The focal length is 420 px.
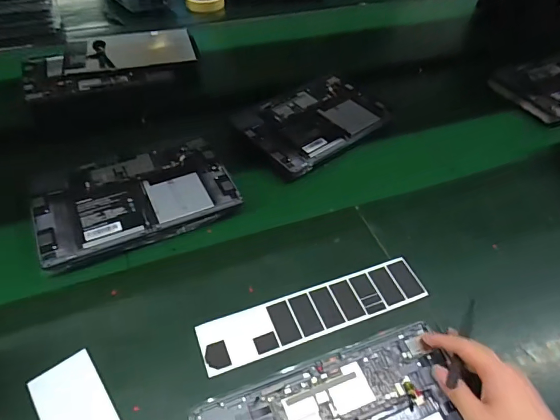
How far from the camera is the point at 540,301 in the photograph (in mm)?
495

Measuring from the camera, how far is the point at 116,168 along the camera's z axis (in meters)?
0.592

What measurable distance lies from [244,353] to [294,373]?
63 millimetres

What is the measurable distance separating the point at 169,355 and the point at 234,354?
0.224ft

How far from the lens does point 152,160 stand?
23.93 inches

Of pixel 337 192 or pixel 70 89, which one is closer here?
pixel 337 192

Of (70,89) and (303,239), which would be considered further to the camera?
(70,89)

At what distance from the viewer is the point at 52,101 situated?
27.25 inches

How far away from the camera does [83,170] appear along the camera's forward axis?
58.2 centimetres

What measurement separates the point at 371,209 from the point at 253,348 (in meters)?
0.248

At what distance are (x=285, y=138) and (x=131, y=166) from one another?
0.762ft

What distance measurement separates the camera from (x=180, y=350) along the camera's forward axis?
0.442 m

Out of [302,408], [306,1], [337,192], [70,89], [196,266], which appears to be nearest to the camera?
[302,408]

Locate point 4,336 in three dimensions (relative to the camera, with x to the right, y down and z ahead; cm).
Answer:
(-28.0, 12.9, 42.4)

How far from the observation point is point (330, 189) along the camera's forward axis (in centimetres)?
63.8

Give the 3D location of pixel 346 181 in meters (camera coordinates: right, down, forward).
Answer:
(0.102, -0.043, 0.643)

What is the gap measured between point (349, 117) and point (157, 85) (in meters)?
0.343

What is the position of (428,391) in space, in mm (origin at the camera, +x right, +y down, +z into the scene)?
(144, 176, 405)

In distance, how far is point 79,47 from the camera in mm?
817

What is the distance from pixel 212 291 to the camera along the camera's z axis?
0.483 meters

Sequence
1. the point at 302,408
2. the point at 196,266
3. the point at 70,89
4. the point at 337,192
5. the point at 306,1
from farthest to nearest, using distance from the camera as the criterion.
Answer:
the point at 306,1 → the point at 70,89 → the point at 337,192 → the point at 196,266 → the point at 302,408

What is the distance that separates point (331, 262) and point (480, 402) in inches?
8.59
